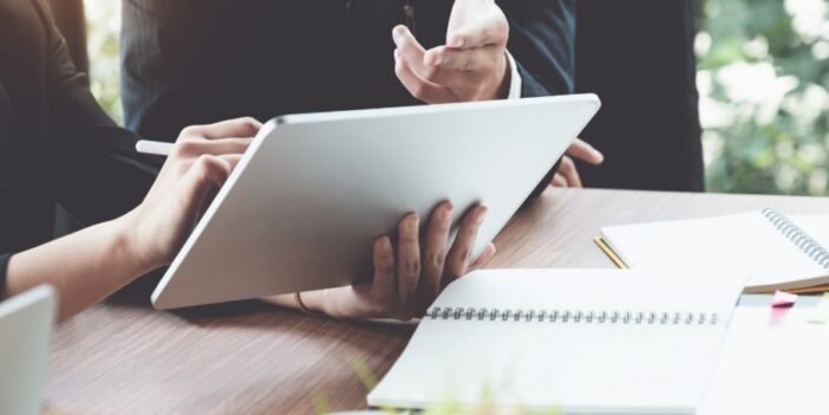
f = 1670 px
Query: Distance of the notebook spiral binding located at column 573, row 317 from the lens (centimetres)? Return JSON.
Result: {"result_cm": 110.7}
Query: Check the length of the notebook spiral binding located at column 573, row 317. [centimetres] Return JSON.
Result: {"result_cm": 19.2}
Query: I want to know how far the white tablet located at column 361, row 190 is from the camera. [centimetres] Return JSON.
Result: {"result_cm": 104.6}
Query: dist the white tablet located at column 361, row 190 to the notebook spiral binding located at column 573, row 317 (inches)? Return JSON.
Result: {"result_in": 6.8}
